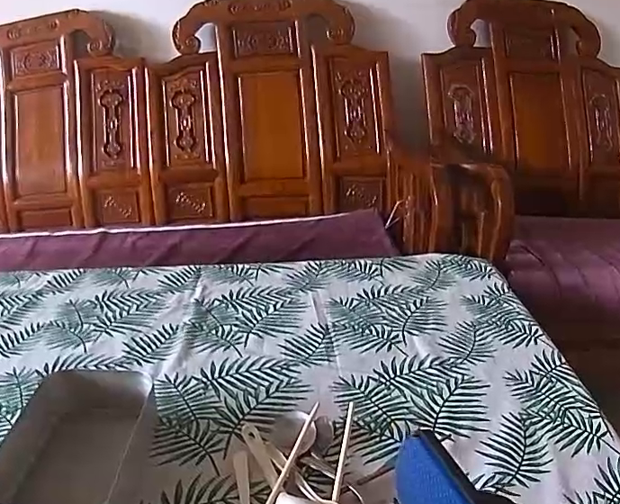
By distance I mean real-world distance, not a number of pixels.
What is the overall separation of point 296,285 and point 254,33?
94.2cm

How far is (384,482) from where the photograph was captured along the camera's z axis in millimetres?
474

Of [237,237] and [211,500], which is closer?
[211,500]

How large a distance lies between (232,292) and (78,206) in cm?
94.0

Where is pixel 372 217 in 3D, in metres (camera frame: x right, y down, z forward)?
(0.173, -0.094, 1.508)

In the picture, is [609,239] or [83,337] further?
[609,239]

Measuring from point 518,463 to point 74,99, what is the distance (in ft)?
5.042

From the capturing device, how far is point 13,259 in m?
1.317

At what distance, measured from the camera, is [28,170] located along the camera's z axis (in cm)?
155.5

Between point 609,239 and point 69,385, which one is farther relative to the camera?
point 609,239

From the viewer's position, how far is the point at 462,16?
4.975 ft

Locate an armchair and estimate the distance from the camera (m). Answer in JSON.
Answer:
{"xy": [580, 182], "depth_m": 1.571}

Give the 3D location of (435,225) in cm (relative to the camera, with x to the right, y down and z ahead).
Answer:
(24.0, -5.1, 104.0)

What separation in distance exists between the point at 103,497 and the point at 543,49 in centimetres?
165.8

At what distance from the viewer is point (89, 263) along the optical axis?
129.1 cm

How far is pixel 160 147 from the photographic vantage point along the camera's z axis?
155.8 cm

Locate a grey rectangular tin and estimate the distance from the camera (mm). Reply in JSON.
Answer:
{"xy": [67, 474], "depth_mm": 461}

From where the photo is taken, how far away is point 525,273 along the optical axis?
111.0 centimetres

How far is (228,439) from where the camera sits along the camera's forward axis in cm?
52.9
